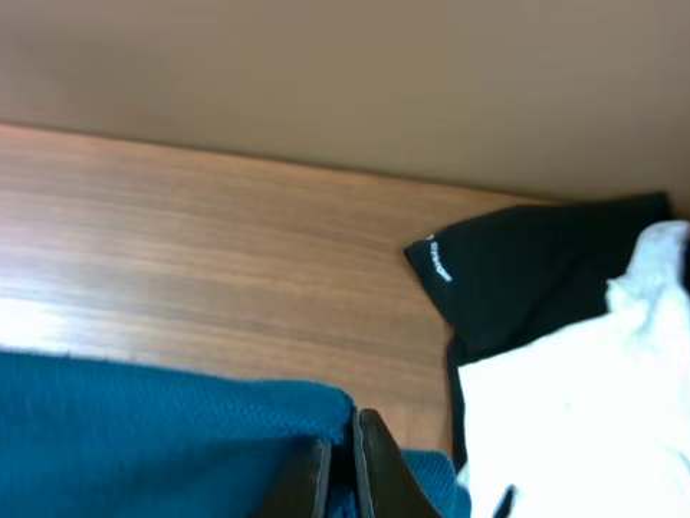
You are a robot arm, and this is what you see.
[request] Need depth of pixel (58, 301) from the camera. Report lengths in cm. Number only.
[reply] 51.5
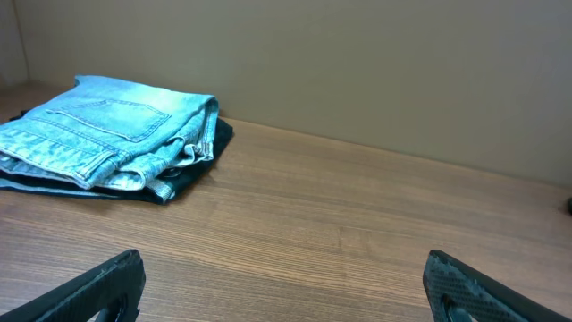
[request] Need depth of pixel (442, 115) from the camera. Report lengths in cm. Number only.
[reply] 59.2
